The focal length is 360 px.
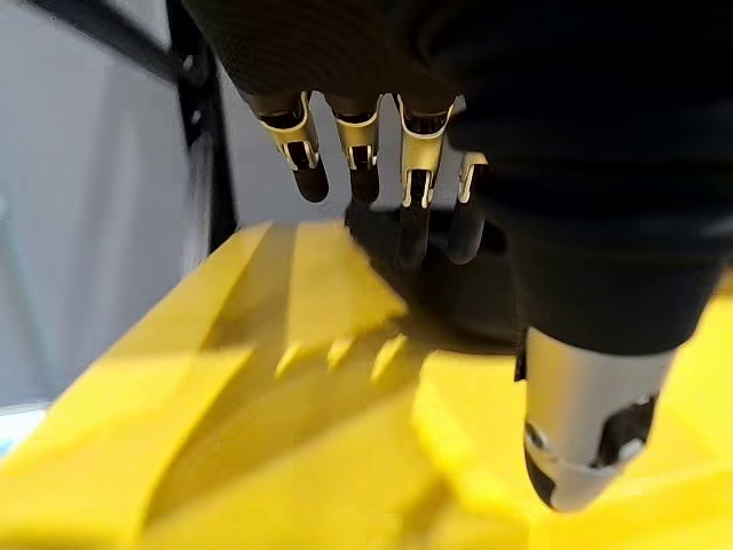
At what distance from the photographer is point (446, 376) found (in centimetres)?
14.1

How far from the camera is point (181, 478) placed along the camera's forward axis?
0.09 m

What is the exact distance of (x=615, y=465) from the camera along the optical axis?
6.9 cm

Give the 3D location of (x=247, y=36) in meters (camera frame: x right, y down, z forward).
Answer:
(-0.026, -0.053, 0.074)

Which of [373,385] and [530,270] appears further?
[373,385]

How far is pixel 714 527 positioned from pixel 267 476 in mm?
136

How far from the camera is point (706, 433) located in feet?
0.45

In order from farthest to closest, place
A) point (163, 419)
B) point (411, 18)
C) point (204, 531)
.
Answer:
point (163, 419), point (204, 531), point (411, 18)

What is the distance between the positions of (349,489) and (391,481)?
0.40 inches

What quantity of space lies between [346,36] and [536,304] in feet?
0.20

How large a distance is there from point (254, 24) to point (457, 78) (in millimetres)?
43

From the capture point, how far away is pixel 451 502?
8.5 cm

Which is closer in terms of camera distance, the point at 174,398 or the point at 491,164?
the point at 491,164

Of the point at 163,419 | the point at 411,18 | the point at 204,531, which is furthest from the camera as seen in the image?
the point at 163,419

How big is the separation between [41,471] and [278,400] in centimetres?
8.4

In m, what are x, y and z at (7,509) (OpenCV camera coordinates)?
(-0.119, 0.070, 0.114)

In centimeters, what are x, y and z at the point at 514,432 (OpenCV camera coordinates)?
(4.1, 4.0, 10.5)

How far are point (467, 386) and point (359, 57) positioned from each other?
0.11m

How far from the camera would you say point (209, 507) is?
8.7 cm

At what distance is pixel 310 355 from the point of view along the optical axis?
200 millimetres

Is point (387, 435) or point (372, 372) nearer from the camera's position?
point (387, 435)

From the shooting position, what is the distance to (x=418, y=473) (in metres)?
0.09

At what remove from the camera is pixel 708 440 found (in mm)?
135
